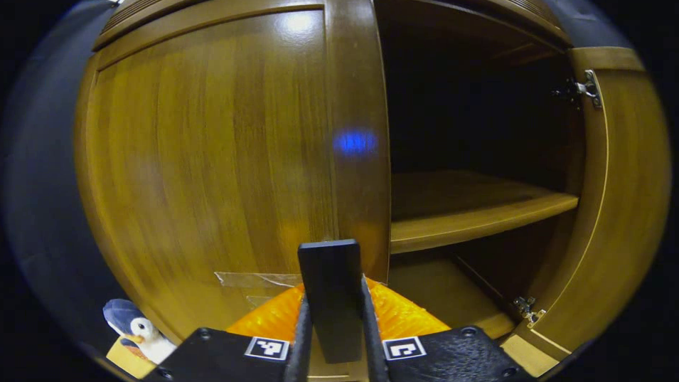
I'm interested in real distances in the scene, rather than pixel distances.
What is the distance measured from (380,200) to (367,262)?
4.6cm

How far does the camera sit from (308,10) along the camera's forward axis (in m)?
0.095

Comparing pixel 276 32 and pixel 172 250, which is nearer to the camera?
pixel 276 32

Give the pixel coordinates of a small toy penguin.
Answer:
(135, 336)

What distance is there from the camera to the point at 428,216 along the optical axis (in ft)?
0.540

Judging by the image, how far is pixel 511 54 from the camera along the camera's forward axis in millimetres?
178

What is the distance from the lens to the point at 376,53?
10.6 cm

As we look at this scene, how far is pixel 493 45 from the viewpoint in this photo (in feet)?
0.559

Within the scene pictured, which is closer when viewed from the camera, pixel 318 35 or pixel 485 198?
pixel 318 35

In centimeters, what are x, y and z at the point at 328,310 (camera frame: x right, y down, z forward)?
(-0.6, 7.8, 11.4)

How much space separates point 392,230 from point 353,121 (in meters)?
0.083

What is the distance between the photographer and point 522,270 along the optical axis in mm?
248

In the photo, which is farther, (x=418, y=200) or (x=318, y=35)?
(x=418, y=200)

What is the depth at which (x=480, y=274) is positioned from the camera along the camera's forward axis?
0.370 metres

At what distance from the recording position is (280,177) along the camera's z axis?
124mm

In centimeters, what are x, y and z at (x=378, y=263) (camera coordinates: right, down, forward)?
(2.5, 5.4, 14.0)

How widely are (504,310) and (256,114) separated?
47.3 cm

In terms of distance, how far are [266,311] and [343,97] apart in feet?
0.440
